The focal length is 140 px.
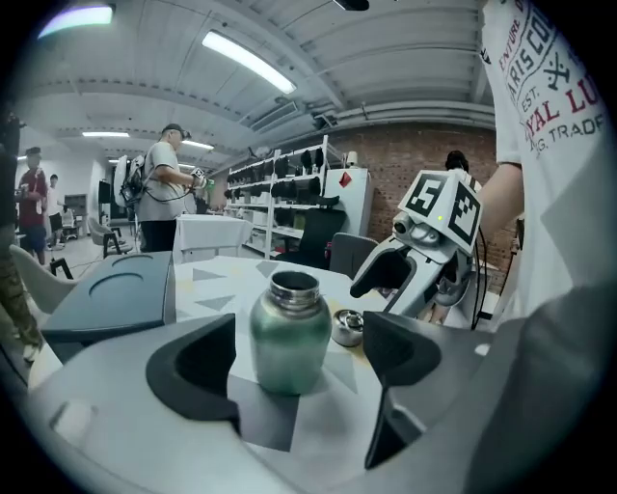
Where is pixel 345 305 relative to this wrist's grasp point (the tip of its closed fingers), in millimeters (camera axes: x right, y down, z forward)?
(80, 78, 184)

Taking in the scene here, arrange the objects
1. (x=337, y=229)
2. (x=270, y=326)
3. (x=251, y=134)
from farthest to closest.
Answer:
(x=251, y=134), (x=337, y=229), (x=270, y=326)

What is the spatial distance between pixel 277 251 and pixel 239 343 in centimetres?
252.9

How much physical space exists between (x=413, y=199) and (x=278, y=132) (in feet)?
11.46

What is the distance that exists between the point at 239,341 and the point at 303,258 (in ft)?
4.53

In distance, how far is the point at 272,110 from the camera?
2.11 m

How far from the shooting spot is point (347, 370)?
14.0 centimetres

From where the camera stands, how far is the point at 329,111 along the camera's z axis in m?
1.81

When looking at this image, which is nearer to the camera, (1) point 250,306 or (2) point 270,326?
(2) point 270,326

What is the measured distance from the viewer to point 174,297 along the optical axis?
199 millimetres

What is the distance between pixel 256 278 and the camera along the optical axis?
1.173 ft

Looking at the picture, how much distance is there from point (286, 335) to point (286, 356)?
0.02m

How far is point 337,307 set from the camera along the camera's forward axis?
0.930 ft

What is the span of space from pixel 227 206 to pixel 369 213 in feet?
11.54

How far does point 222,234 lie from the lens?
3.797ft

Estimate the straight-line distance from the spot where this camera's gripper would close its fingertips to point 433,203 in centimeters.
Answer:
16.8

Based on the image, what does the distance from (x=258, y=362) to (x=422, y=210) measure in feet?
0.77

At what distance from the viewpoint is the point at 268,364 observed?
0.10 metres

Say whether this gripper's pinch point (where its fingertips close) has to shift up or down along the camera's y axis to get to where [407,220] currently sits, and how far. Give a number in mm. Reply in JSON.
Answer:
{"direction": "up", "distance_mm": 84}

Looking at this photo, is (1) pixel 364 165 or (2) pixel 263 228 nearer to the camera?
(1) pixel 364 165

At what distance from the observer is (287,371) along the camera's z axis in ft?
0.33

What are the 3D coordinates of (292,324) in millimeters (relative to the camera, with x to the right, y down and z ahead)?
(-8, 56, 93)

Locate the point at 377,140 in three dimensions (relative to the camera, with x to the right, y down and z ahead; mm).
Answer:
(1140, -1638, 1856)

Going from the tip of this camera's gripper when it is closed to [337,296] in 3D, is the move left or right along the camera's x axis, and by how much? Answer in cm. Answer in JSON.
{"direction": "right", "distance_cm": 7.1}

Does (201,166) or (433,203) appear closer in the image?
(433,203)

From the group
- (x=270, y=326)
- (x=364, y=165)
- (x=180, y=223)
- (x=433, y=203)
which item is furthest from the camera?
(x=364, y=165)

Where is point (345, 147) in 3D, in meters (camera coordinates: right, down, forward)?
(0.706, -1.688, 2.193)
